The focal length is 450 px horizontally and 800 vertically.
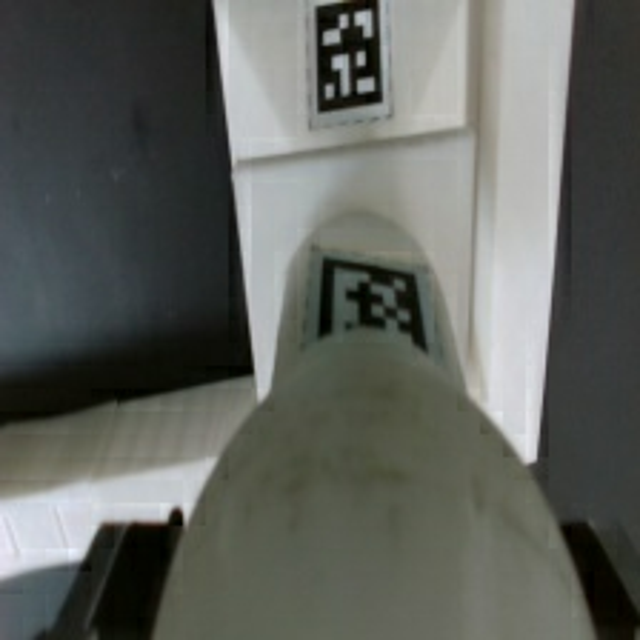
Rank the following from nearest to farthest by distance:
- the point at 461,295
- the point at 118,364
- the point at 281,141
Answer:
the point at 461,295 → the point at 281,141 → the point at 118,364

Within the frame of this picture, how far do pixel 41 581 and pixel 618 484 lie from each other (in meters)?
0.284

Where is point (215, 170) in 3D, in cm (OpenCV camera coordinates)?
(-4.1, -3.1, 17.1)

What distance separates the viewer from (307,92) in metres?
0.146

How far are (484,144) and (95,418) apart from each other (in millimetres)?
167

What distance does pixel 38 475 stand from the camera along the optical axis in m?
0.180

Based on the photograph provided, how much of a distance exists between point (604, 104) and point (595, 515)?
0.377ft

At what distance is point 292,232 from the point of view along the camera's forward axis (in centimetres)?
11.1

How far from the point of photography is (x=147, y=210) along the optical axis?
0.176m

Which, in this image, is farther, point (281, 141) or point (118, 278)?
point (118, 278)

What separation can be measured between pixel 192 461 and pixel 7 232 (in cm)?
9.0

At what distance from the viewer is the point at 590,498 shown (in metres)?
0.215

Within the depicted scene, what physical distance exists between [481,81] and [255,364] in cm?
9.1

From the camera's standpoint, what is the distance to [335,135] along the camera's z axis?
0.145 meters

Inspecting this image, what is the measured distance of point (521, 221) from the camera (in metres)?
0.145

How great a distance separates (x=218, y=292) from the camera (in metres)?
0.185

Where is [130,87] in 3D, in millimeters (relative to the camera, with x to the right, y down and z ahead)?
(-70, -46, 163)

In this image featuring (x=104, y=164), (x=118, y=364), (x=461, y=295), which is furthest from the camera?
(x=118, y=364)

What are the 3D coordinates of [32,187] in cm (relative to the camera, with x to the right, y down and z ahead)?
(-11.2, -2.8, 17.3)

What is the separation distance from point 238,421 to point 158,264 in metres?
0.048

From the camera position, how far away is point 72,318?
188 mm

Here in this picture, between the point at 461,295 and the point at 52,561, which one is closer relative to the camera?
the point at 461,295

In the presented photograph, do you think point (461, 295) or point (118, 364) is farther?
point (118, 364)
